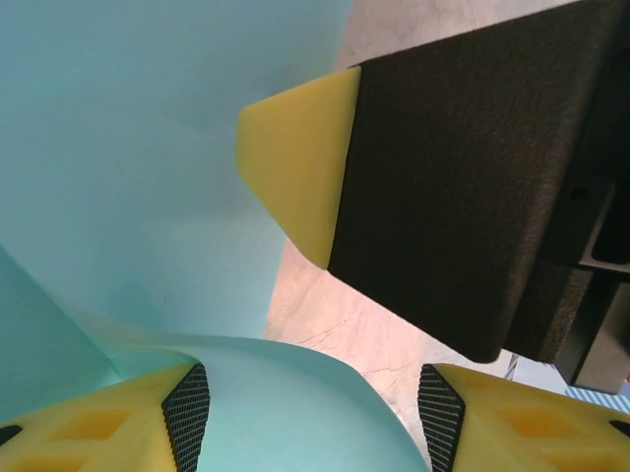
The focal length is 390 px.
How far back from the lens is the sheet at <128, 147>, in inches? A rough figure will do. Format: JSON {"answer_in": 3}
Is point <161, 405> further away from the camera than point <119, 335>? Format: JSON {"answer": false}
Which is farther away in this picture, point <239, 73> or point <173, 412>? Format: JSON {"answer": "point <239, 73>"}
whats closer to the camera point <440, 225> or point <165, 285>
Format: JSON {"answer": "point <440, 225>"}
